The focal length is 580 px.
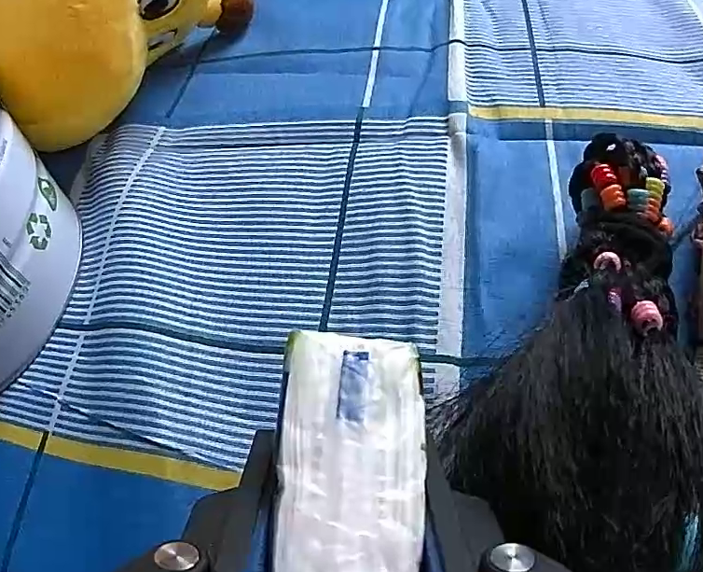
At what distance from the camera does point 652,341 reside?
11.0 centimetres

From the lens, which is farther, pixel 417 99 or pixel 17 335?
pixel 417 99

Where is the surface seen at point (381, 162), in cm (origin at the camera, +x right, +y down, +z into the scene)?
(1.2, -4.7, 21.8)

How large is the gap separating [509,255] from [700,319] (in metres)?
0.069

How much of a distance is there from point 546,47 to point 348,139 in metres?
0.108

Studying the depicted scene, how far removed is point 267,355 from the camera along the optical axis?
180 millimetres

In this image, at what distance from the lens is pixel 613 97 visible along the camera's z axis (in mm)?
219

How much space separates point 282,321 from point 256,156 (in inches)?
3.17

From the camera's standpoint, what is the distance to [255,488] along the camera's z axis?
9.6 cm

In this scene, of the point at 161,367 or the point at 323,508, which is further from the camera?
the point at 161,367

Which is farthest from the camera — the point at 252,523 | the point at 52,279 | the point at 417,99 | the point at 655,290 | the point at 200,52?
the point at 200,52

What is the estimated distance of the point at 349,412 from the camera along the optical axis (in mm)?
97

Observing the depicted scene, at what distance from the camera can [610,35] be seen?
0.241m

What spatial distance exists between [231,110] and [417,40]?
95 millimetres

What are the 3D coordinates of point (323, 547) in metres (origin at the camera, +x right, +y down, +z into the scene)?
(-0.004, 0.042, 0.086)

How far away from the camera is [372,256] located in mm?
195

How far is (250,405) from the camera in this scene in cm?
17.2

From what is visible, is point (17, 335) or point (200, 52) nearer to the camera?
point (17, 335)

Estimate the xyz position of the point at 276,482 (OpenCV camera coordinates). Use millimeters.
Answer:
(-14, 36, 99)

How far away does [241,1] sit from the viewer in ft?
0.902

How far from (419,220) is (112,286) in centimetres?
11.7

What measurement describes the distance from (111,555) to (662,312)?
166 millimetres

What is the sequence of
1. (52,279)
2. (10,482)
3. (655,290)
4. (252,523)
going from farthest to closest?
(52,279)
(10,482)
(655,290)
(252,523)
